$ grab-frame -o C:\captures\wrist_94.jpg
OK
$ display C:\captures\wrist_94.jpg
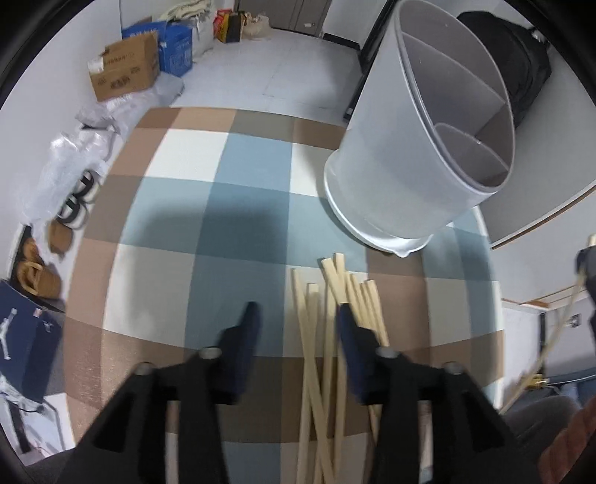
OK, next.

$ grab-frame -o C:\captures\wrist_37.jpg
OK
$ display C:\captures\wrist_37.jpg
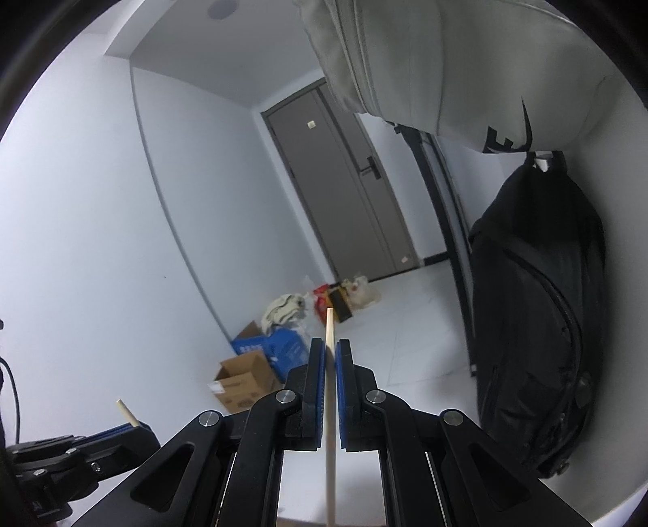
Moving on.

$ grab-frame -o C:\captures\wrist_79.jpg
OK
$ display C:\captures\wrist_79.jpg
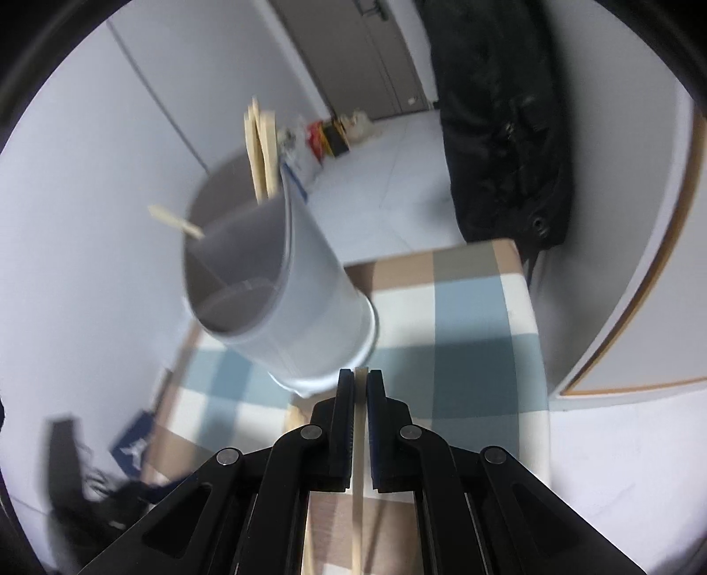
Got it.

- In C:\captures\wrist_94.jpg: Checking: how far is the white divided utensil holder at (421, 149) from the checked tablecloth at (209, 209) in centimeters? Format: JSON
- {"estimate_cm": 14.1}
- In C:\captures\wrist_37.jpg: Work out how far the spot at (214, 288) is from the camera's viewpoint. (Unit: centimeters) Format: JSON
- {"estimate_cm": 120.9}
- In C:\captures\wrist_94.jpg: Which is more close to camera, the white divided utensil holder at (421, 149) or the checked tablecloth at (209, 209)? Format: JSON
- {"estimate": "white divided utensil holder"}
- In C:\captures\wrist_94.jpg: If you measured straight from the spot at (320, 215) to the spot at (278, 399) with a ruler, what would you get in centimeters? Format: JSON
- {"estimate_cm": 13.6}
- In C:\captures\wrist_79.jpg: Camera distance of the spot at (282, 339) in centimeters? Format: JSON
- {"estimate_cm": 16.7}
